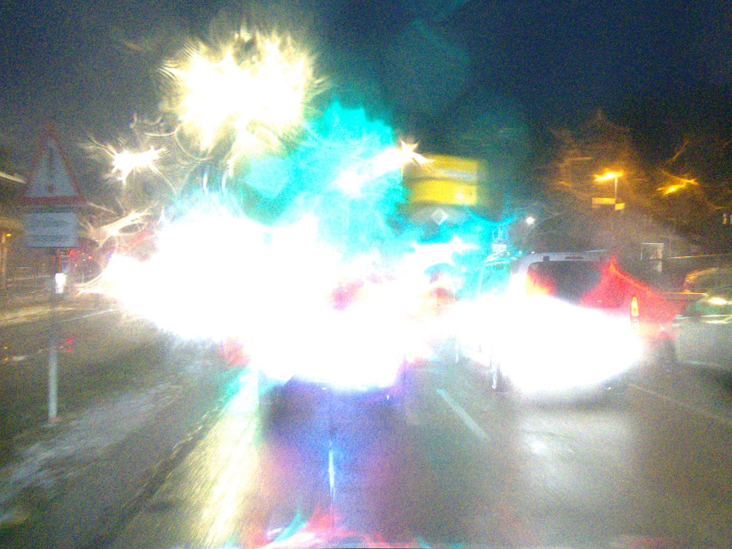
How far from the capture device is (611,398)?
882 cm

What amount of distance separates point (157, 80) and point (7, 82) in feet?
3.99

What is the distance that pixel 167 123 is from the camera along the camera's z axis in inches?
255

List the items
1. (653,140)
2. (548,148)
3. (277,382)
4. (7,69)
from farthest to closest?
(653,140) > (548,148) > (277,382) > (7,69)

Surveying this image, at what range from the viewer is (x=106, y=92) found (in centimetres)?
638

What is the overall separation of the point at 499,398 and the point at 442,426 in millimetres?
1372

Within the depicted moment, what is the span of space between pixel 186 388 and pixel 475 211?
25502 millimetres

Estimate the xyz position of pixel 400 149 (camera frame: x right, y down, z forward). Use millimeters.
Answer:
(1535, -5242, 32462)

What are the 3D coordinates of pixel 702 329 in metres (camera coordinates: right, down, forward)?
(4.04, 0.63, 8.86)

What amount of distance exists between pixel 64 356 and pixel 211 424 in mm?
6825

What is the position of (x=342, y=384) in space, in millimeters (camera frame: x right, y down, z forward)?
(-252, 1120, 7871)

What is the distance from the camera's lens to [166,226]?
6.53m

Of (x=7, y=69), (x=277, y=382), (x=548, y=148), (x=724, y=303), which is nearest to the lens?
(x=7, y=69)

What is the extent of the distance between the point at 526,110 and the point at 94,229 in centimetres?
2788

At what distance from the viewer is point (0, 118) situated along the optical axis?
6.25m

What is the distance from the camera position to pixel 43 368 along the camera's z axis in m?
11.8

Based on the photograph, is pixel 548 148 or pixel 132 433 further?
pixel 548 148

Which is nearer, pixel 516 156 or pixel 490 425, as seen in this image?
pixel 490 425

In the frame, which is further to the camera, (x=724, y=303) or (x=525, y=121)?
(x=525, y=121)

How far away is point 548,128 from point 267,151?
52.2 m

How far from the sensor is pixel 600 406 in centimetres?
888

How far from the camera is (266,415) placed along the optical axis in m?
7.80

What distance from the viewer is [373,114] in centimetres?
3241
